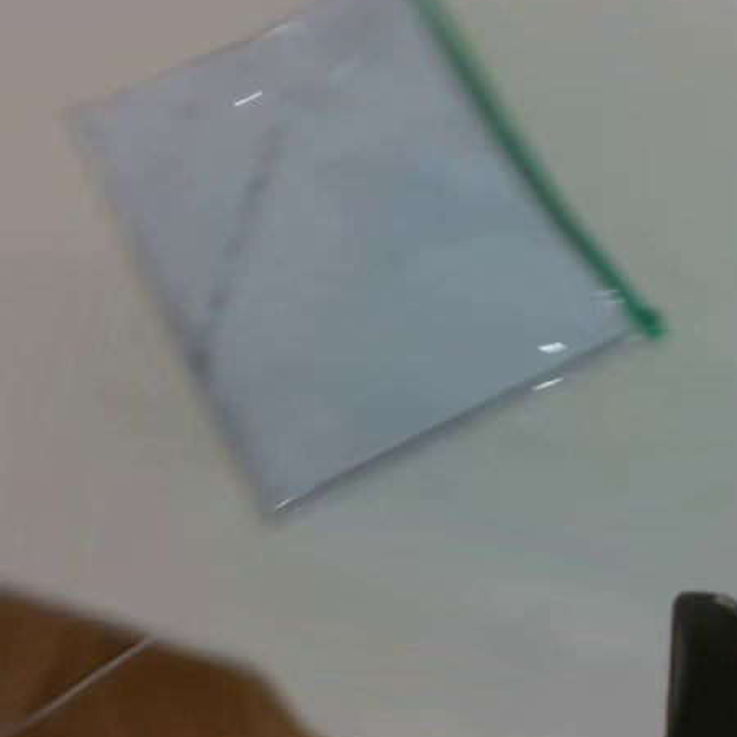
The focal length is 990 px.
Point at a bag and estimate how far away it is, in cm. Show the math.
Location: (361, 253)
Edges: (166, 316), (515, 146)
Apparent size = √((515 − 166)² + (316 − 146)²) = 388 px
Real size ≈ 23.5 cm
Distance from the camera = focal length × real size / apparent size = 990 × 23.5 / 388 = 60.0 cm
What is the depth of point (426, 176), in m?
0.61
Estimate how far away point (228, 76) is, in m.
0.64
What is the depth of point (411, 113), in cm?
63.8
